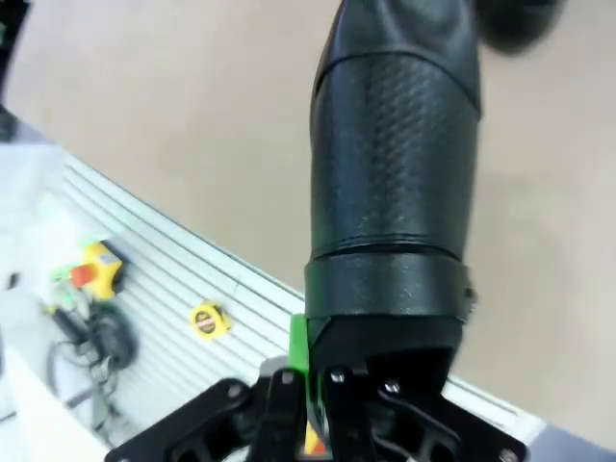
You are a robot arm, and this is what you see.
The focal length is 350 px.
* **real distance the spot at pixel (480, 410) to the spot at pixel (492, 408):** 2 cm
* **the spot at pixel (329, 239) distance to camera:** 13 cm
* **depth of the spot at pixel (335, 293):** 12 cm
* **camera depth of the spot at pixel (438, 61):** 12 cm
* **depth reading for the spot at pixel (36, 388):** 68 cm
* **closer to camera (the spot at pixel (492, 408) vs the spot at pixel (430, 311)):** The spot at pixel (430, 311)
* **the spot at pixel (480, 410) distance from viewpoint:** 43 cm
